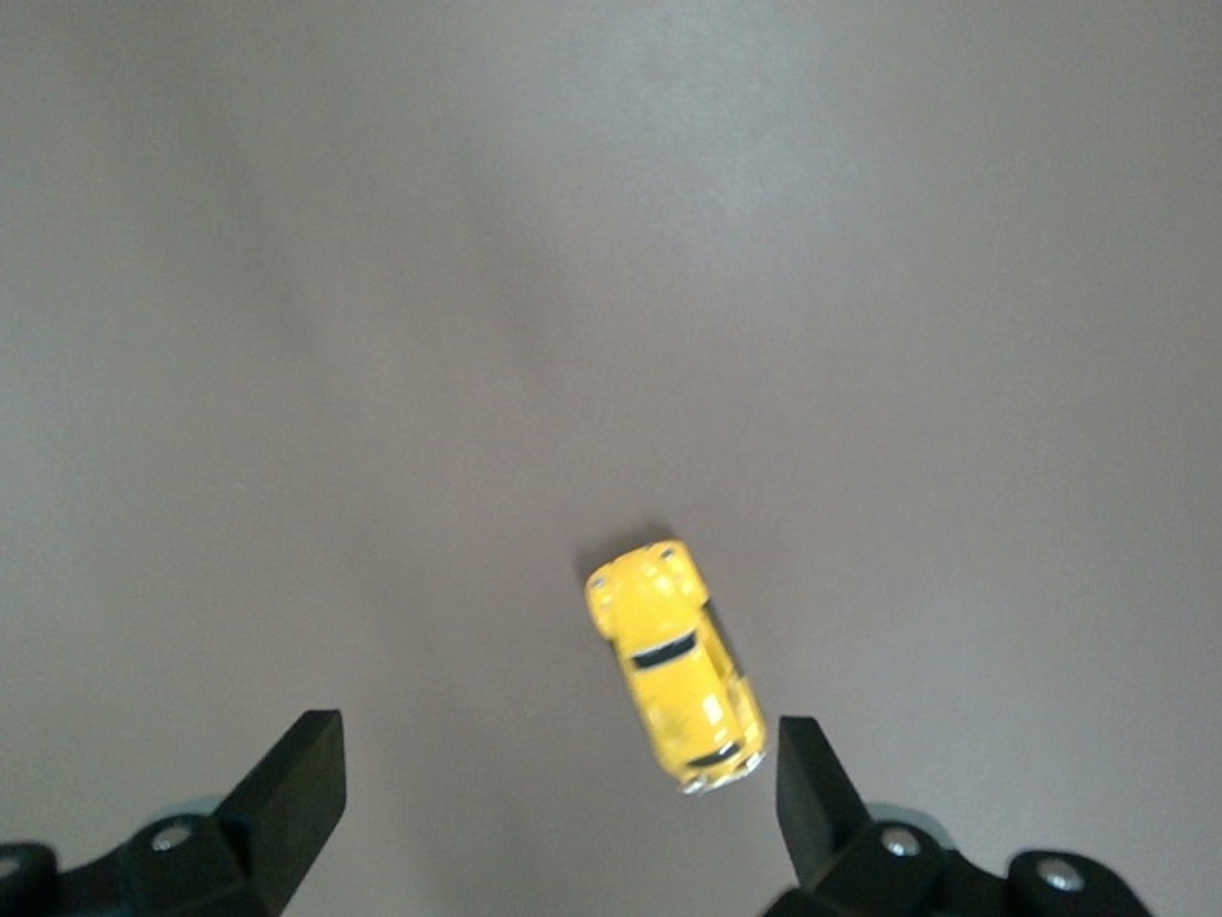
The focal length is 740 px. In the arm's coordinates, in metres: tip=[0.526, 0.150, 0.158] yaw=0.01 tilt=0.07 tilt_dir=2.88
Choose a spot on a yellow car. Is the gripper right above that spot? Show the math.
Yellow car: pixel (646, 597)
Where the gripper would land: (607, 575)
Error right in the picture ≈ 0.016 m
Error up in the picture ≈ -0.007 m
Picture right, in the arm's axes = (cos(yaw), sin(yaw)) = (cos(0.01), sin(0.01)) = (1.000, 0.010)
Picture up, in the arm's axes = (-sin(yaw), cos(yaw)) = (-0.010, 1.000)
Move = error right × picture right + error up × picture up = 0.016 × (1.000, 0.010) + (-0.007) × (-0.010, 1.000) = (0.016, -0.007) m
Goal = tip + move = (0.526, 0.150) + (0.016, -0.007) = (0.542, 0.143) m
Length of the move = √(0.016² + (-0.007)²) = 0.017 m
Lined up (within 0.02 m)? 0.017 < 0.02, so yes
